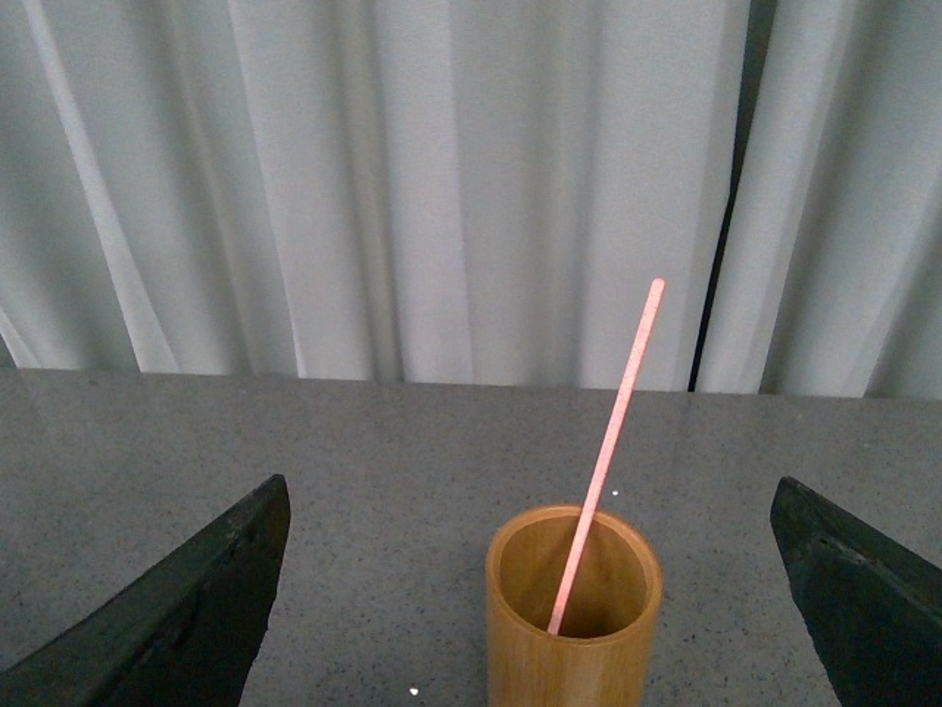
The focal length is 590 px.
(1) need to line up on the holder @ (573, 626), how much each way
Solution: right: 0.049 m and down: 0.226 m
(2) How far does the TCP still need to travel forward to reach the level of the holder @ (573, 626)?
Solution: 0.135 m
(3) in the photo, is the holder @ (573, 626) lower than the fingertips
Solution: yes
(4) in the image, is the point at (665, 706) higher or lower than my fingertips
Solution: lower
